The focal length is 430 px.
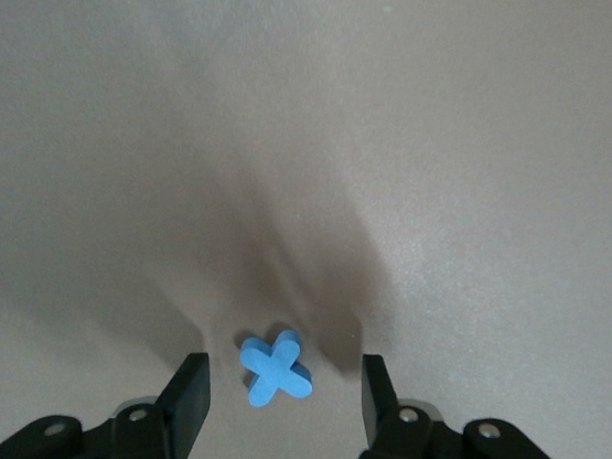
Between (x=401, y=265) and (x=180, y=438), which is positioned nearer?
(x=180, y=438)

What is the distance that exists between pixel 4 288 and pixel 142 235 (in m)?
0.05

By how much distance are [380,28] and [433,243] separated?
0.07 metres

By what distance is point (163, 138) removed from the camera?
0.14 metres

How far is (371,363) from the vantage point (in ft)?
0.48

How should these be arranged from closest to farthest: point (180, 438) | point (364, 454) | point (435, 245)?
1. point (364, 454)
2. point (180, 438)
3. point (435, 245)

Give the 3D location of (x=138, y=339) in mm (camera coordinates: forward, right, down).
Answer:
(157, -62, 40)

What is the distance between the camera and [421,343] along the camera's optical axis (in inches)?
6.38

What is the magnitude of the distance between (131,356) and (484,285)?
0.13m

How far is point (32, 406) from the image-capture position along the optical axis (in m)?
0.16

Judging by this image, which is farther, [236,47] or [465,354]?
[465,354]

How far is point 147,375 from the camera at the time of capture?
16.1 centimetres

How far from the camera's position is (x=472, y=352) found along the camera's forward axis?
16.3 cm

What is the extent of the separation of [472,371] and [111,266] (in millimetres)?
141

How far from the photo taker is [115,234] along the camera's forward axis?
14.9 centimetres

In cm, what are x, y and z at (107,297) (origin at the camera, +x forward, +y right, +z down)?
(15.4, -7.1, 2.4)

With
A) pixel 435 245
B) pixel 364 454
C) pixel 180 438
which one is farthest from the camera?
pixel 435 245

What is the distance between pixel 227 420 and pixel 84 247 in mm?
84

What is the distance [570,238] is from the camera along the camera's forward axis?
155 mm

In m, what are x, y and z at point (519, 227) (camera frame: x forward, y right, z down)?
(0.153, 0.078, -0.001)

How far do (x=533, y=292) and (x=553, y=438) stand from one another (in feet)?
0.21

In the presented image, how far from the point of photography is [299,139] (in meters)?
0.14

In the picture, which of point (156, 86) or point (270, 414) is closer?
point (156, 86)
